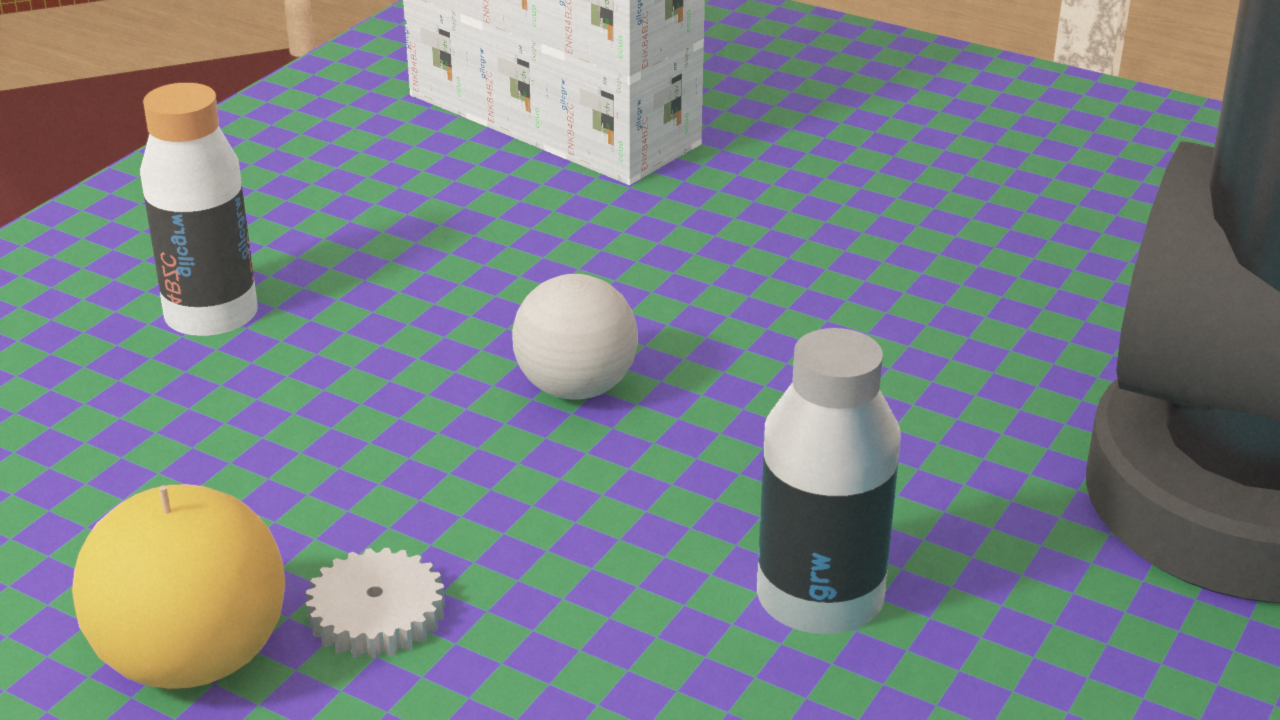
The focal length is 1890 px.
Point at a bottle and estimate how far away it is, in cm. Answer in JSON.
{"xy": [828, 487], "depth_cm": 64.5}
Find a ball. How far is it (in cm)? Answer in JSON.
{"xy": [575, 336], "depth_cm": 76.9}
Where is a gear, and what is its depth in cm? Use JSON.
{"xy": [375, 603], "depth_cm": 68.1}
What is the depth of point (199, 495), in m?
0.646
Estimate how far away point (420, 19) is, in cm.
100.9
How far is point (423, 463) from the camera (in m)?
0.766
